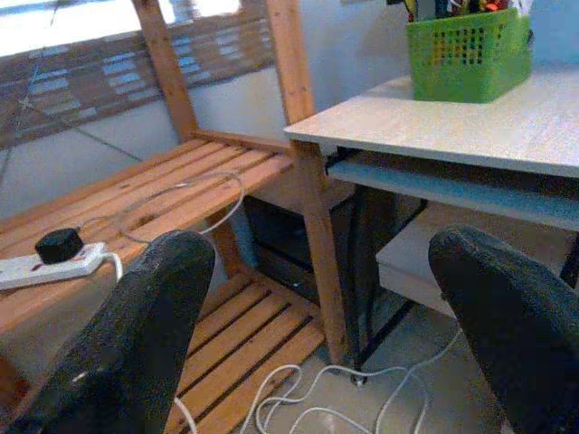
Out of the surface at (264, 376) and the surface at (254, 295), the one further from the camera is the surface at (254, 295).
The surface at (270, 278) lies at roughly 1.114 m from the camera.
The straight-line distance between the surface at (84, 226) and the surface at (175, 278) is 0.644 m.
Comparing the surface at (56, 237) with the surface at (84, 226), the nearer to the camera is the surface at (56, 237).
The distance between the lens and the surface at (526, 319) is 0.068 m.
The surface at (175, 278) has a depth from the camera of 0.077 m.
